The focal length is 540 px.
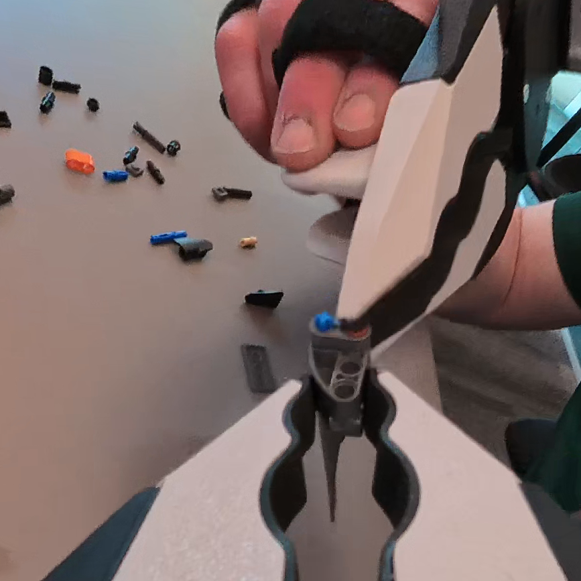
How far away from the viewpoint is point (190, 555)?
74mm

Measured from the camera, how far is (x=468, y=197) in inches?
7.27

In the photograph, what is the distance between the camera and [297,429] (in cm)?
11.0

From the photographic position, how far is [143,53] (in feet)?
1.597

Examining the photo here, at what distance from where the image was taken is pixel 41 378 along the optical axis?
0.258 metres

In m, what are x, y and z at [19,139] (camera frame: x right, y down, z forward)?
(-0.151, -0.076, 0.358)

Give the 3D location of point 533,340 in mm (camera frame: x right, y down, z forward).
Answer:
(1006, 221, 2151)

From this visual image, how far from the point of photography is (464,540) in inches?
2.86

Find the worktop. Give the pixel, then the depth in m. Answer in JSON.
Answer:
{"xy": [33, 415], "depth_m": 0.244}

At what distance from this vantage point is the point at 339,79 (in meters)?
0.175

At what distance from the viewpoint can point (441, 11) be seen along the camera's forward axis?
160 mm
